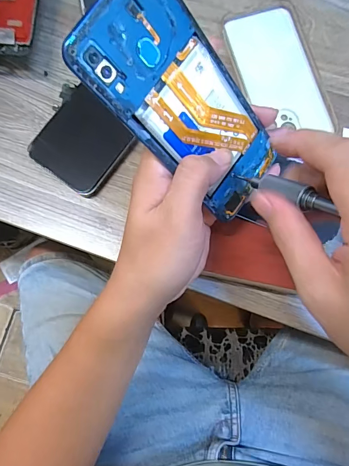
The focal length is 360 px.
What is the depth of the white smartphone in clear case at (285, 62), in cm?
37.0
